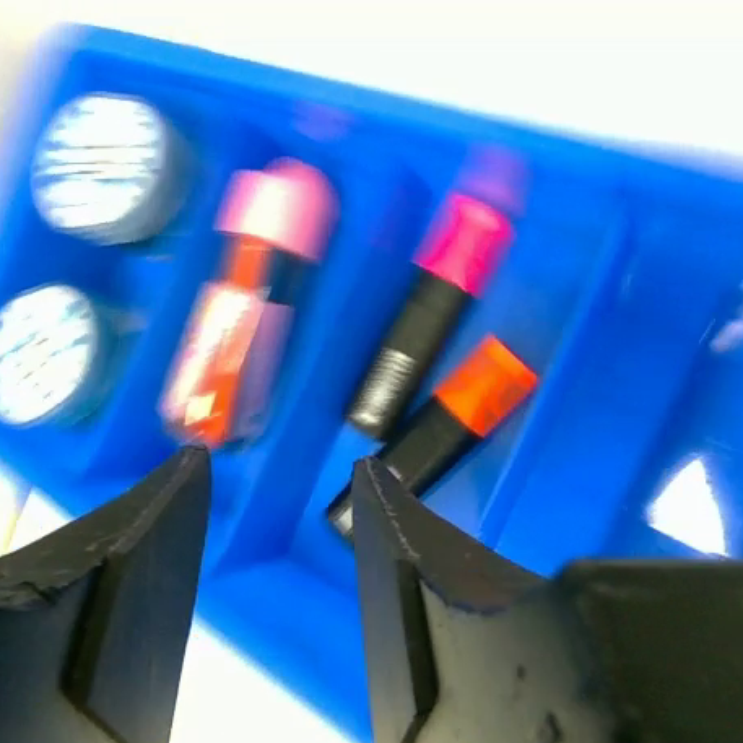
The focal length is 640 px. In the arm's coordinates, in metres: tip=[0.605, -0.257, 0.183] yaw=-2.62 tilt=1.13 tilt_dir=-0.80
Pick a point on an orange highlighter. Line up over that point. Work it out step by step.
Orange highlighter: pixel (491, 381)
Spot straight below the gripper: (446, 491)
Offset right in the image ~ 0.024 m
Offset up in the image ~ 0.044 m
Image right, in the arm's axes = (cos(yaw), sin(yaw)) = (cos(-2.62), sin(-2.62)) = (-0.867, -0.498)
Image up, in the arm's axes = (-sin(yaw), cos(yaw)) = (0.498, -0.867)
Move = offset right * image right + offset up * image up = 0.024 * (-0.867, -0.498) + 0.044 * (0.498, -0.867) = (0.001, -0.050) m
New position = tip + move = (0.605, -0.257) + (0.001, -0.050) = (0.606, -0.307) m
Length of the move = sqrt(0.001**2 + (-0.050)**2) = 0.050 m
Lined up before the move (within 0.02 m)? 0.050 >= 0.02, so no
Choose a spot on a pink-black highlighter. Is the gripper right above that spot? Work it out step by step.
Pink-black highlighter: pixel (467, 244)
Spot straight below the gripper: (446, 491)
Offset right in the image ~ 0.019 m
Offset up in the image ~ 0.101 m
Image right, in the arm's axes = (cos(yaw), sin(yaw)) = (cos(-2.62), sin(-2.62)) = (-0.867, -0.498)
Image up, in the arm's axes = (-sin(yaw), cos(yaw)) = (0.498, -0.867)
Move = offset right * image right + offset up * image up = 0.019 * (-0.867, -0.498) + 0.101 * (0.498, -0.867) = (0.034, -0.097) m
New position = tip + move = (0.605, -0.257) + (0.034, -0.097) = (0.639, -0.354) m
Length of the move = sqrt(0.034**2 + (-0.097)**2) = 0.103 m
Lined up (within 0.02 m)? 0.103 >= 0.02, so no
